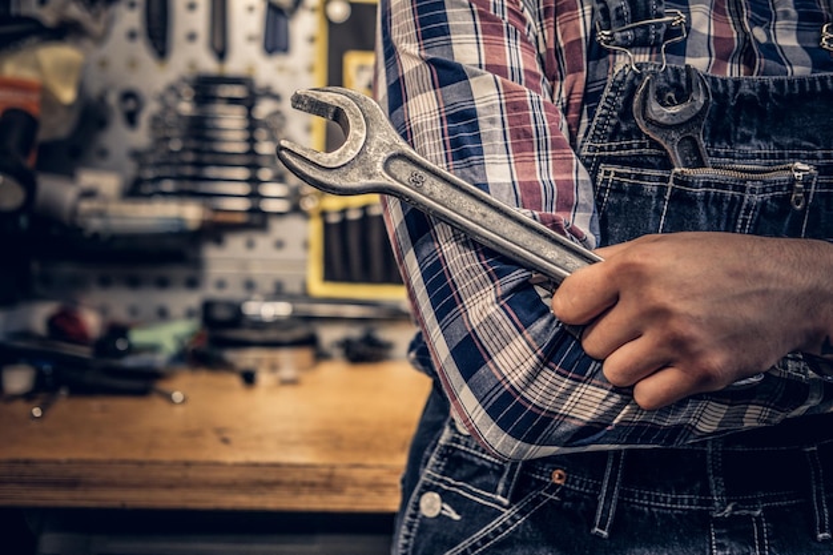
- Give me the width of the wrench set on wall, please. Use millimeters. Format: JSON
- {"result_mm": 203}
